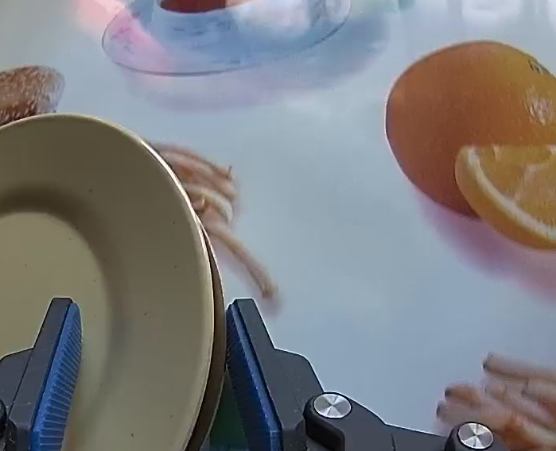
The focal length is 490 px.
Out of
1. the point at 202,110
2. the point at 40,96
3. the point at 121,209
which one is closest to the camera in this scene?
the point at 121,209

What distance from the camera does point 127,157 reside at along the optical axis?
126mm

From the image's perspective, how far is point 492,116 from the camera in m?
0.142

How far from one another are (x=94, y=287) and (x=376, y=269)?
7.7 centimetres

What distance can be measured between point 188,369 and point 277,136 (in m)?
0.085

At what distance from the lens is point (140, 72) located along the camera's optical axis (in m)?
0.185

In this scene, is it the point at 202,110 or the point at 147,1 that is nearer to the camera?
the point at 202,110

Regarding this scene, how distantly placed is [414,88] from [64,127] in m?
0.113

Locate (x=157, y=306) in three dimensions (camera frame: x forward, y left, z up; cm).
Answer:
(11.4, 2.8, -2.0)

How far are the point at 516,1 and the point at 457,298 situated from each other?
11.2cm

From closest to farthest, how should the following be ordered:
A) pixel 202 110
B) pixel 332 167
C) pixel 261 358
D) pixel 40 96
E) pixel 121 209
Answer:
pixel 261 358 < pixel 121 209 < pixel 332 167 < pixel 202 110 < pixel 40 96

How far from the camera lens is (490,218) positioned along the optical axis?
13.1cm

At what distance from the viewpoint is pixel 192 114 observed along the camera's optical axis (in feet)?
0.558

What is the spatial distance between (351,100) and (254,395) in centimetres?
10.3

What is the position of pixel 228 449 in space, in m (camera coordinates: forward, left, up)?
(0.123, 0.010, -0.061)

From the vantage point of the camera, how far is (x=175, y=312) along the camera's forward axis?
4.33 inches

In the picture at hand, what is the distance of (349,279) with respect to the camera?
135 millimetres

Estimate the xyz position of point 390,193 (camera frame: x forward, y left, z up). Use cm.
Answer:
(14.1, -3.3, 0.9)

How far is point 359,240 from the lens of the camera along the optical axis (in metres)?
0.139

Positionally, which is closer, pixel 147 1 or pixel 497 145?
pixel 497 145

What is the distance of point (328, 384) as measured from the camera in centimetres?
12.5

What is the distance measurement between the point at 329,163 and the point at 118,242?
2.67 inches

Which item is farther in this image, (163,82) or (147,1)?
(147,1)
